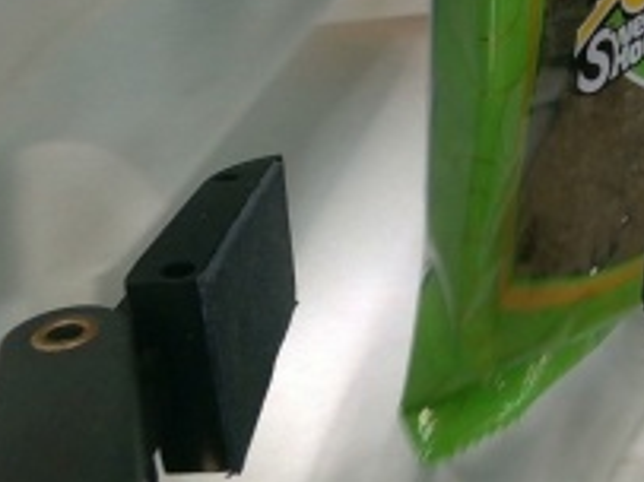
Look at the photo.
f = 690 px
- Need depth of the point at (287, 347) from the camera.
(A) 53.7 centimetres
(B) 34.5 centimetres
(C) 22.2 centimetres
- C
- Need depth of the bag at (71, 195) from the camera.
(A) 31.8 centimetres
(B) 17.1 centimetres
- B
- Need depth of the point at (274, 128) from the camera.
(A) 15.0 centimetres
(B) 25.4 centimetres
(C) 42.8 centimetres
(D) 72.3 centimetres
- B
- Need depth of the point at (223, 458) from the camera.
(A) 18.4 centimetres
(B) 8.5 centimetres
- B
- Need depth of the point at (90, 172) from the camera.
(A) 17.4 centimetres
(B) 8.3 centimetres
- A
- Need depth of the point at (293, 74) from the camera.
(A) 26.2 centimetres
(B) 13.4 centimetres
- A
